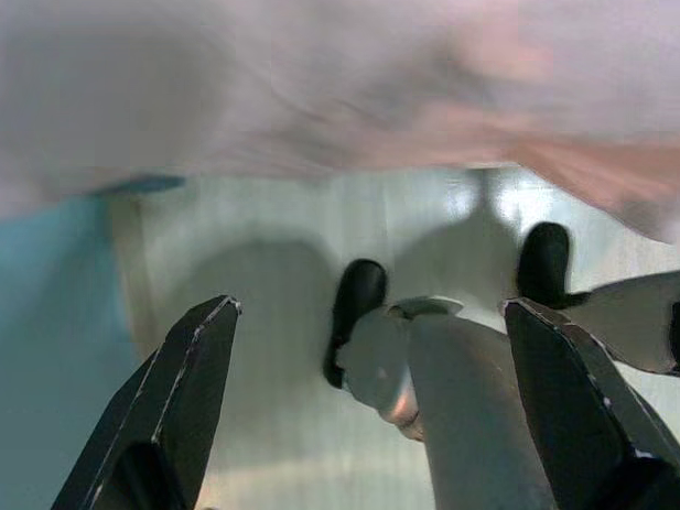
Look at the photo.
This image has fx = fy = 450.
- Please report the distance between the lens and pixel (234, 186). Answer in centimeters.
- 62.2 centimeters
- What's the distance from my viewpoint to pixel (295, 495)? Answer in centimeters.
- 70.0 centimeters
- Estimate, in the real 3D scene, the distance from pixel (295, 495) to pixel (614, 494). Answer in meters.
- 0.723 meters
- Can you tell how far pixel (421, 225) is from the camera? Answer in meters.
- 0.652 meters
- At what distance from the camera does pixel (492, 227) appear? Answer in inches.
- 25.8 inches
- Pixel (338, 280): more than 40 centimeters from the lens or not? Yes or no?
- yes
